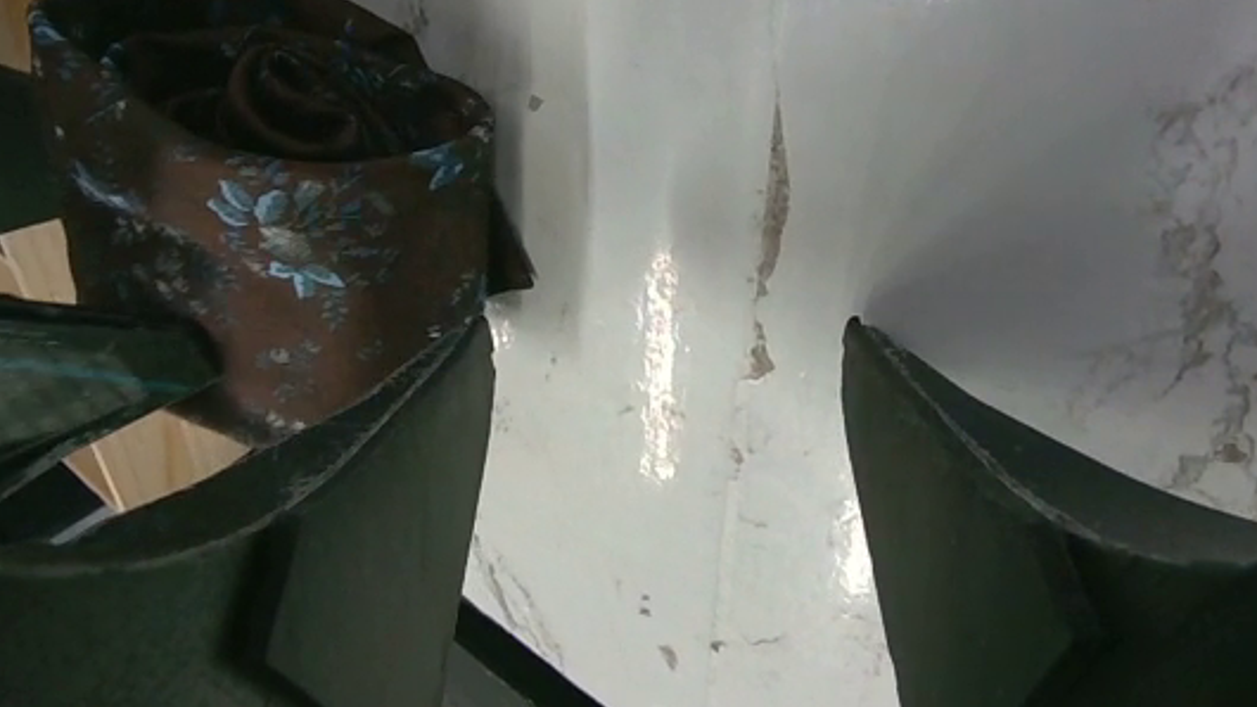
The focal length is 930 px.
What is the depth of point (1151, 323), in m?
0.12
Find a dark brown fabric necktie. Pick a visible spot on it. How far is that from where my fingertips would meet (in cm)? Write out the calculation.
Where the fingertips would meet: at (666, 348), depth ≈ 14.9 cm
Dark brown fabric necktie: at (281, 179), depth ≈ 14.9 cm
Ahead = object depth − fingertip depth = 14.9 − 14.9 = 0.0 cm
Right of the fingertips ≈ -6.2 cm
Down from the fingertips ≈ -2.7 cm
Total distance = √(ahead² + right² + down²) = √(0.0² + (-6.2)² + (-2.7)²) = 6.8 cm
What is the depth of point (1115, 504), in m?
0.08
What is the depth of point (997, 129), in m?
0.12
